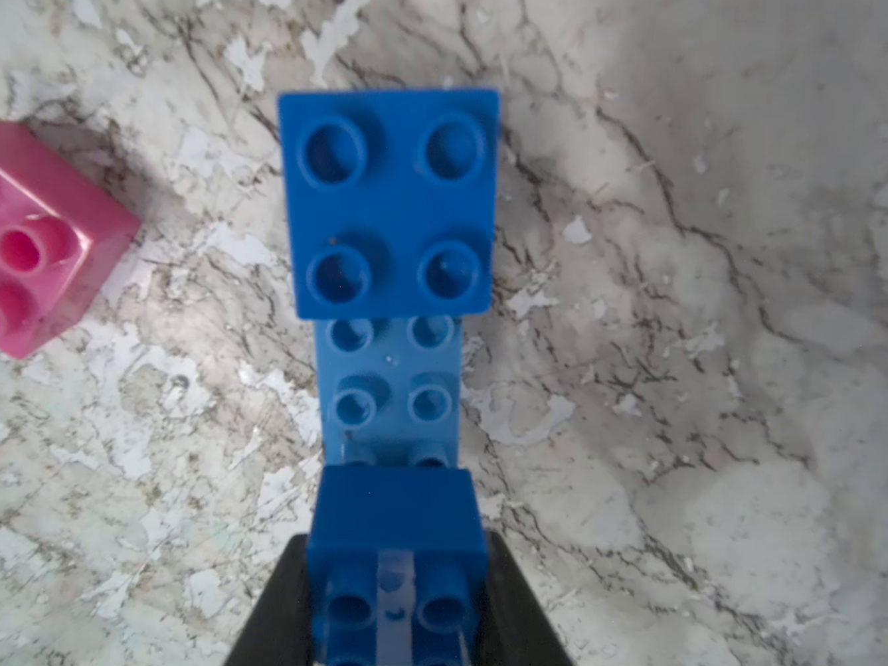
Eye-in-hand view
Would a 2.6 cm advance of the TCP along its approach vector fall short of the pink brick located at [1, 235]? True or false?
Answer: False
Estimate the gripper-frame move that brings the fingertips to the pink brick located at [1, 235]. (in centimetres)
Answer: Left 7 cm, up 6 cm, forward 1 cm
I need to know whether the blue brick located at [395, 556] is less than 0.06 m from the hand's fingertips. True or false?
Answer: True
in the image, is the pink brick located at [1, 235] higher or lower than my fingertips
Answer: Higher
